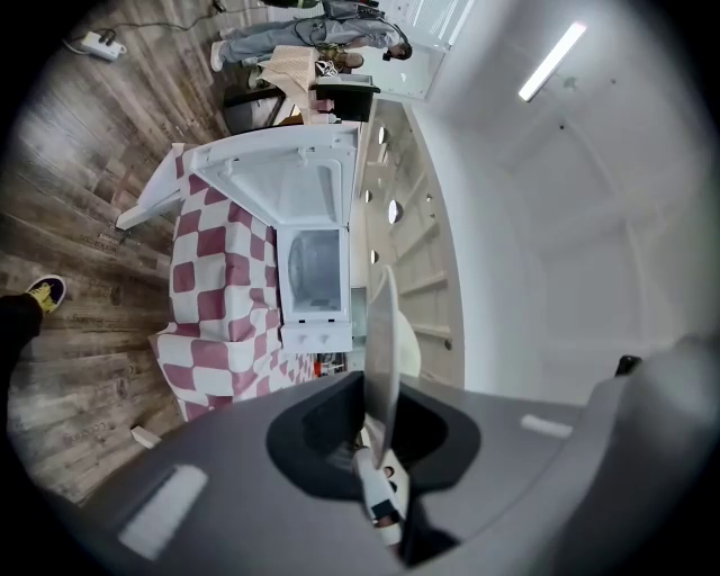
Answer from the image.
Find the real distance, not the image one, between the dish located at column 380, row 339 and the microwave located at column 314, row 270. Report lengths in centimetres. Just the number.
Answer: 53
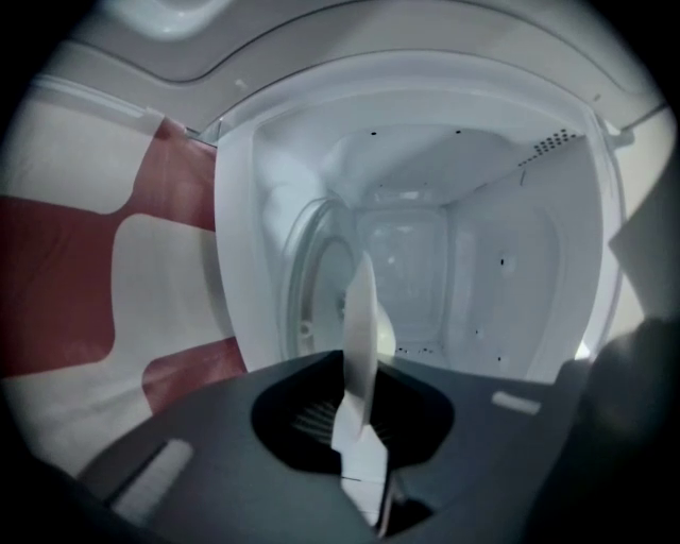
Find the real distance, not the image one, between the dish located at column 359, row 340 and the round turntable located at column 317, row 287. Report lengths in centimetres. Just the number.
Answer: 6
